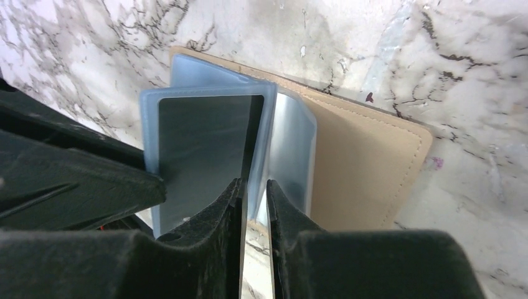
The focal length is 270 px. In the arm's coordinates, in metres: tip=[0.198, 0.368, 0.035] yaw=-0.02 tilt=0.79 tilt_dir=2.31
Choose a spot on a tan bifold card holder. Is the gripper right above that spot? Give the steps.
Tan bifold card holder: pixel (373, 146)
Where the gripper would land: (274, 174)
Gap right in the picture: about 0.055 m
Gap up in the picture: about 0.028 m
Picture right, in the arm's axes = (cos(yaw), sin(yaw)) = (cos(-0.02), sin(-0.02)) = (1.000, -0.020)
Picture up, in the arm's axes = (-sin(yaw), cos(yaw)) = (0.020, 1.000)
Move = gap right * picture right + gap up * picture up = 0.055 * (1.000, -0.020) + 0.028 * (0.020, 1.000) = (0.056, 0.027) m
Goal = tip + move = (0.198, 0.368) + (0.056, 0.027) = (0.254, 0.395) m
Distance to move = sqrt(0.056^2 + 0.027^2) = 0.062 m
Lined up (within 0.02 m)? 0.062 >= 0.02, so no
